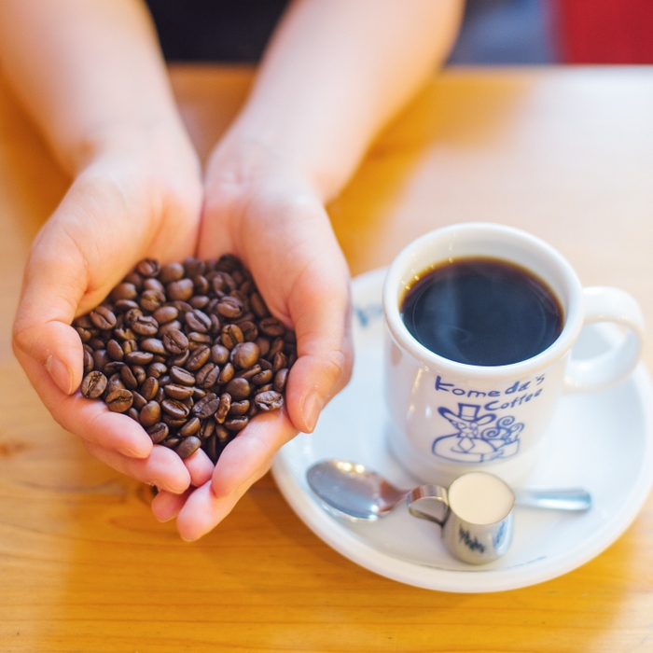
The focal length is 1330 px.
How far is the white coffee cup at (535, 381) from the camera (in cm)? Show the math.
Edge pixels: (506, 225), (507, 482)
Actual span: about 10.7 cm
Apparent span = sqrt((507 - 506)^2 + (482 - 225)^2) = 257 px
Depth = focal length * actual span / apparent span = 1330 * 10.7 / 257 = 55.4 cm
